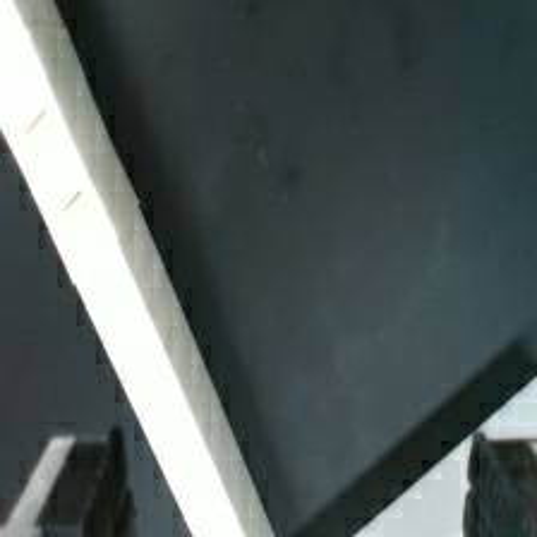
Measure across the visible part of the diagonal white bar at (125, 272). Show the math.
Real size: about 3.5 cm
Opposite edges: (79, 292), (158, 259)
Apparent size = sqrt((158 - 79)^2 + (292 - 259)^2) = 86 px
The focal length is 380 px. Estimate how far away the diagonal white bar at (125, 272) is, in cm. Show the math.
Depth = focal length * real size / apparent size = 380 * 3.5 / 86 = 15.5 cm
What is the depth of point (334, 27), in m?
0.17
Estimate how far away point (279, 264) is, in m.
0.19
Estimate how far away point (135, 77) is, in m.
0.17
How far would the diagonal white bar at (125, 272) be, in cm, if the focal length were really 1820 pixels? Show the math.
Depth = focal length * real size / apparent size = 1820 * 3.5 / 86 = 74.1 cm
